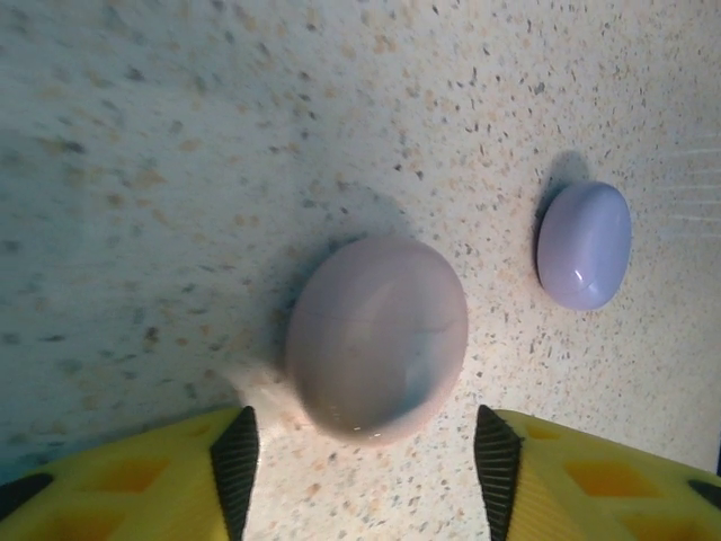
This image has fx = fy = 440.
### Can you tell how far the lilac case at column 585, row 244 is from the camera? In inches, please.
Close to 5.9 inches.

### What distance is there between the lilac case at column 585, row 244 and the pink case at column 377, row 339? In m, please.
It comes to 0.099 metres.

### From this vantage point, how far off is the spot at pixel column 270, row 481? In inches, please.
Looks like 4.0 inches.

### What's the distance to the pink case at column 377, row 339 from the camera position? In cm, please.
It's 9.0 centimetres away.

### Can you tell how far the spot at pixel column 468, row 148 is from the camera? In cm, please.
Its depth is about 13.2 centimetres.

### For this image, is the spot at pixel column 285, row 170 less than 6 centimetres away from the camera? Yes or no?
no

